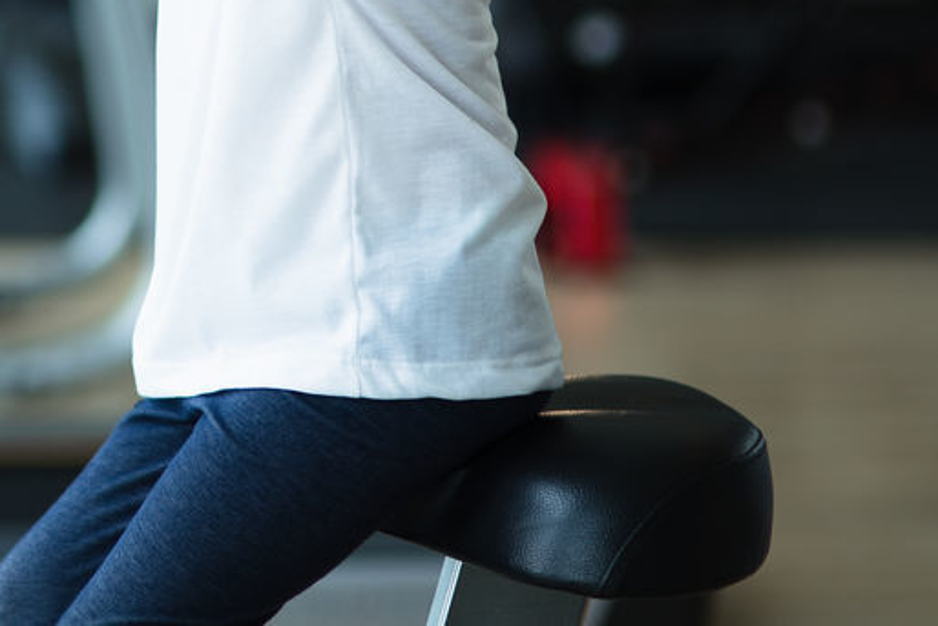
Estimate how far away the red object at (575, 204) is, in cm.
954.3
